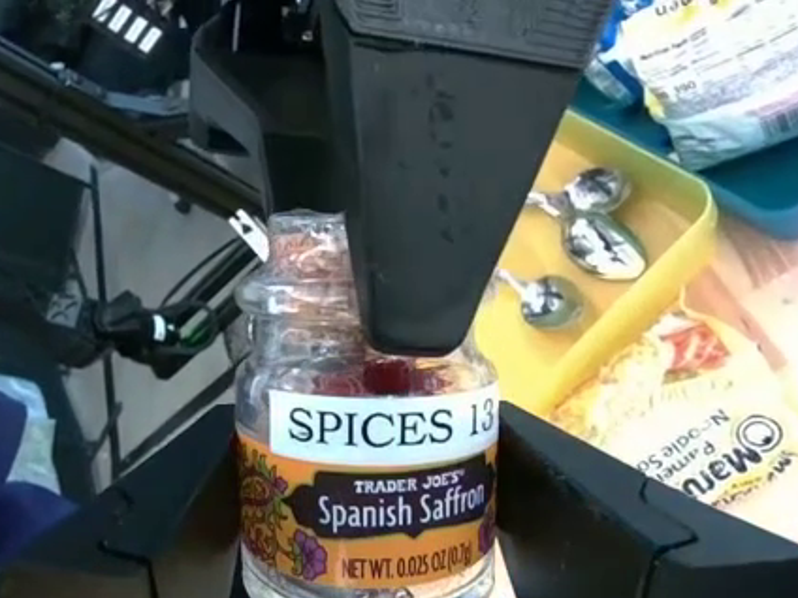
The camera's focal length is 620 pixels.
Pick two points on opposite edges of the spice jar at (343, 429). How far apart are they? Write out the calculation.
Physical size ~ 3.6 cm
Edges: (238, 429), (495, 429)
Size in the image = 495 - 238 = 257 px
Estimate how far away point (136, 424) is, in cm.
243.2
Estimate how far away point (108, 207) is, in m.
3.17
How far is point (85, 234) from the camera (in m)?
3.24
